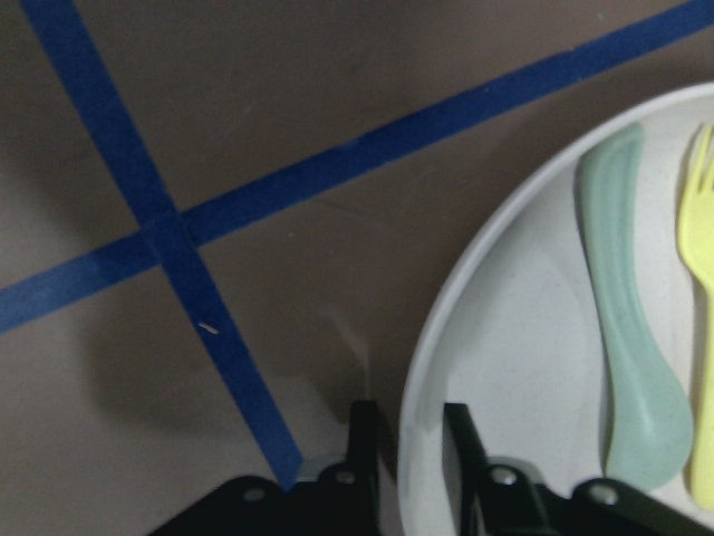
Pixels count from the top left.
distant one of the spot at pixel (475,206), the spot at pixel (625,496) ... the spot at pixel (475,206)
deeper object, the spot at pixel (559,181) vs the spot at pixel (118,99) ... the spot at pixel (559,181)
viewer distance to the spot at pixel (343,122) ... 14.2 centimetres
the spot at pixel (346,324) depth (from camera) ... 16.0 centimetres
the spot at pixel (494,298) depth ... 15.9 centimetres
spatial distance the spot at pixel (118,99) to the spot at pixel (475,206) ... 10.4 centimetres
